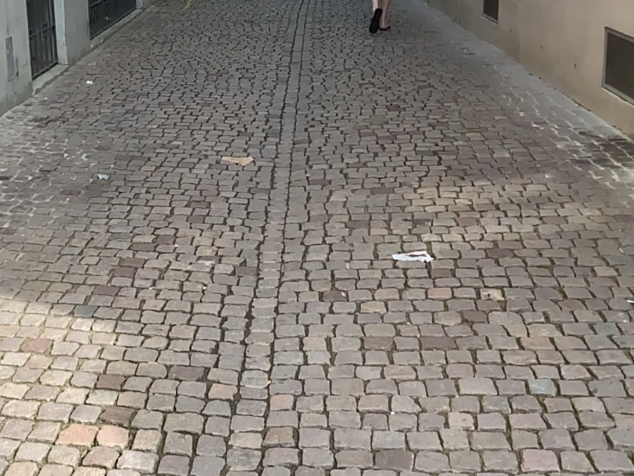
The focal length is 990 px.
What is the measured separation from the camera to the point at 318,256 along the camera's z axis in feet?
13.9

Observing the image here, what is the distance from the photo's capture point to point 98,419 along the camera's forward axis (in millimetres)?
2888

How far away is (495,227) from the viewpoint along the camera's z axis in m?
4.51

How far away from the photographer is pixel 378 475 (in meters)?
2.70

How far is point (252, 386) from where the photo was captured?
3.14 metres

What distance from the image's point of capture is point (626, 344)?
3.39 meters

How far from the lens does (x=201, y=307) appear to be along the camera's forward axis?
3.70m

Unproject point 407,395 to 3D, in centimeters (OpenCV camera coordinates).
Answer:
(27, 47, 309)

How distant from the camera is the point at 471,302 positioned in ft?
12.3

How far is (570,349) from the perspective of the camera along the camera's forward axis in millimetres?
3362
